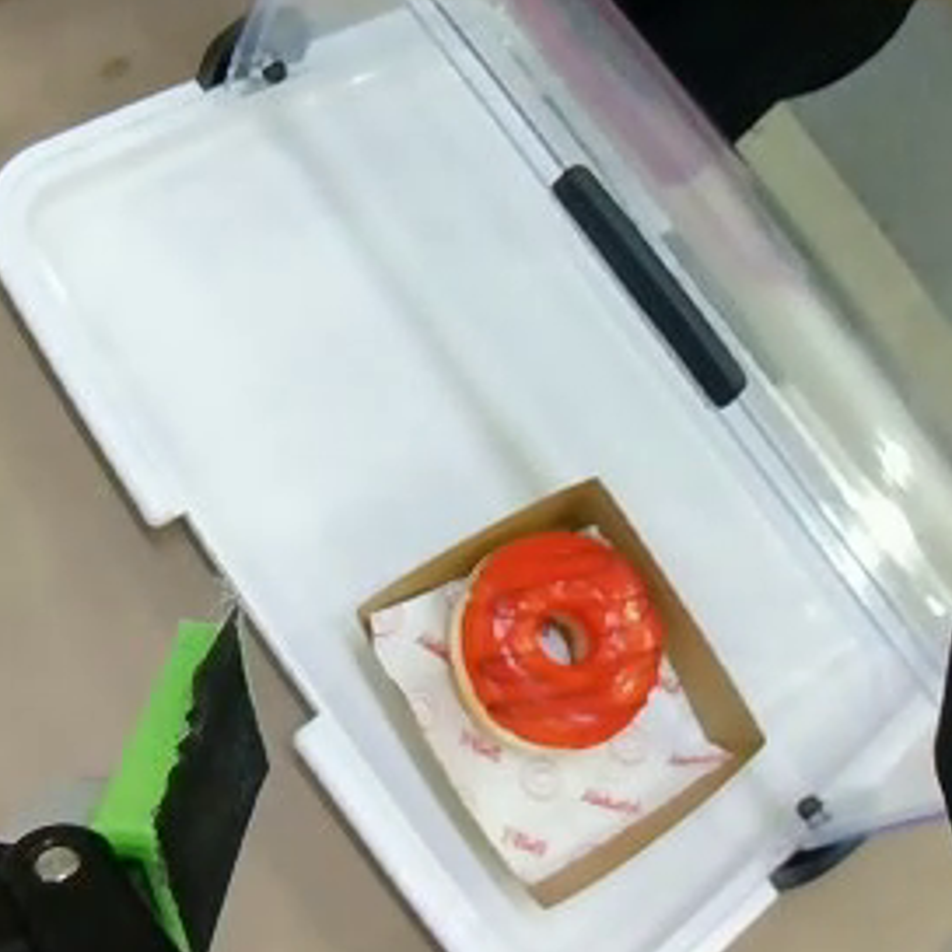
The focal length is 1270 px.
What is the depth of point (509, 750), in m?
0.508
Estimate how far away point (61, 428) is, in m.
0.511
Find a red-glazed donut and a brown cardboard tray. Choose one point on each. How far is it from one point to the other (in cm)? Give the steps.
Red-glazed donut: at (558, 579), depth ≈ 52.4 cm
Brown cardboard tray: at (575, 509), depth ≈ 55.2 cm
Difference across the image ≈ 2.6 cm
Depth difference = 55.2 − 52.4 = 2.8 cm
Straight-line distance = √(difference across the image² + depth difference²) = √(2.6² + 2.8²) = 3.8 cm
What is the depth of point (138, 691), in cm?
47.4
